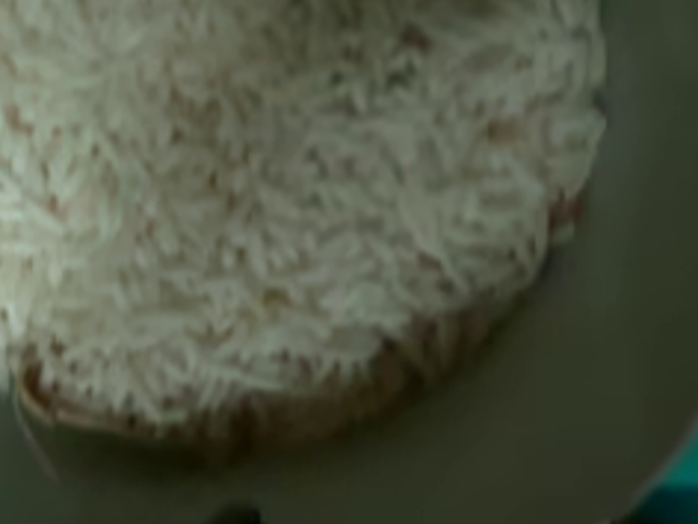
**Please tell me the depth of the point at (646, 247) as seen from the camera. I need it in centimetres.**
11

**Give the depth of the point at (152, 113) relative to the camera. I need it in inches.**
5

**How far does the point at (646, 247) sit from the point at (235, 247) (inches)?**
2

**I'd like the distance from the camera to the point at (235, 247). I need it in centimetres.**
13

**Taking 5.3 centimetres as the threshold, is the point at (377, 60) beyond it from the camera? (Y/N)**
Y

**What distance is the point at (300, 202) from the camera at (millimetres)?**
125

